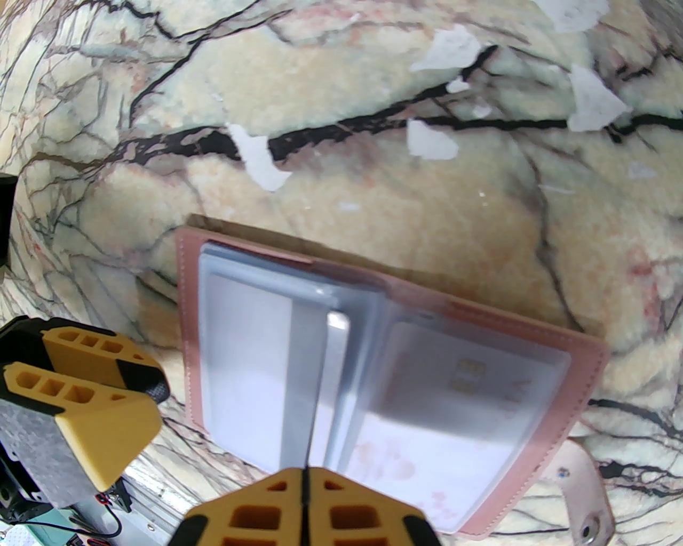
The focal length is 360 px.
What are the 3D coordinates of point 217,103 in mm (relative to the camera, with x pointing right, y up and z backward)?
(-33, 63, -118)

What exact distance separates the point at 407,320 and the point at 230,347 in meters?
0.067

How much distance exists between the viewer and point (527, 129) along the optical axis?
0.257 ft

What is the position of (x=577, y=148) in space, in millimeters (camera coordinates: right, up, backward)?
(76, 36, -73)

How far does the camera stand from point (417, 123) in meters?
0.092

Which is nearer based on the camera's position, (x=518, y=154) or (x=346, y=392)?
(x=518, y=154)

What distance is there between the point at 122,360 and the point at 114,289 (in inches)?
2.25

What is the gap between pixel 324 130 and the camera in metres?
0.105

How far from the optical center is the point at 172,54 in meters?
0.120

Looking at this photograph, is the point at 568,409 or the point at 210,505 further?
the point at 568,409

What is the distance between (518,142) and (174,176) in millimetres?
125

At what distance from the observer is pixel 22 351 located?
0.401ft

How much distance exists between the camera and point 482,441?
0.095 metres

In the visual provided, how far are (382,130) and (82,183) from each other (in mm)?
165

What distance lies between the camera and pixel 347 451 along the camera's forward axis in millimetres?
120

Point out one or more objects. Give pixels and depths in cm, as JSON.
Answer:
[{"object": "card holder", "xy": [584, 368], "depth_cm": 7.9}, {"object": "table", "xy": [373, 160], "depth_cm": 10.1}]

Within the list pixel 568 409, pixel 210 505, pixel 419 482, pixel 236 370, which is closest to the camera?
pixel 210 505

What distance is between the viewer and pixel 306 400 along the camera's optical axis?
0.122 metres
